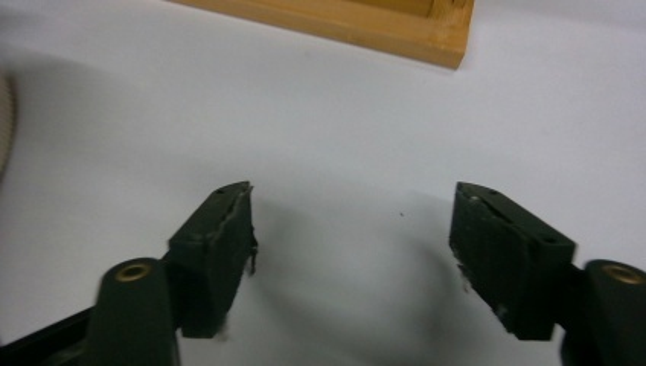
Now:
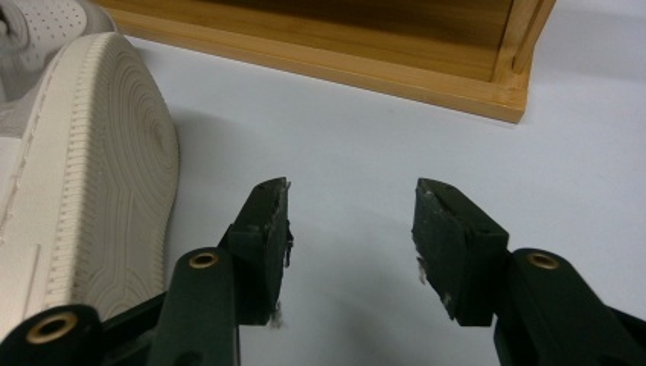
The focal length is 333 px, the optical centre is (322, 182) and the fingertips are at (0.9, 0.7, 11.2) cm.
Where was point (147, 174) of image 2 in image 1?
out of view
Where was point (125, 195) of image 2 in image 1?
out of view
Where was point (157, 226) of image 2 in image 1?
out of view
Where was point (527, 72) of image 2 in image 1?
[470, 5]
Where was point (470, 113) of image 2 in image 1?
[400, 56]
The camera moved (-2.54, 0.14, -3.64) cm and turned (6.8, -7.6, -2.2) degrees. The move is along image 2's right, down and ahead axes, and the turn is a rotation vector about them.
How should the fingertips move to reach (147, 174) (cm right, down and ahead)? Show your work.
Same point in image 1: out of view, so can't triangulate
Depth by eye ≈ 14.5 cm
Right of the camera = (x - centre x) · depth / focal length = (147 - 322) · 14.5 / 333 = -7.6 cm
Down from the camera = (y - centre y) · depth / focal length = (174 - 182) · 14.5 / 333 = -0.3 cm
From the fingertips = (right, down, depth) - fingertips = (-7.6, -0.3, 14.5) - (0.9, 0.7, 11.2) = (-8.5, -1.0, 3.3) cm
Is that point where the fingertips would close? no
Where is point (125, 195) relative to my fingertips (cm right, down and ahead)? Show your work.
Same point in image 1: out of view, so can't triangulate
Depth by eye ≈ 12.5 cm
Right of the camera = (x - centre x) · depth / focal length = (125 - 322) · 12.5 / 333 = -7.4 cm
Down from the camera = (y - centre y) · depth / focal length = (195 - 182) · 12.5 / 333 = 0.5 cm
From the fingertips = (right, down, depth) - fingertips = (-7.4, 0.5, 12.5) - (0.9, 0.7, 11.2) = (-8.3, -0.2, 1.3) cm
Is that point where the fingertips would close? no
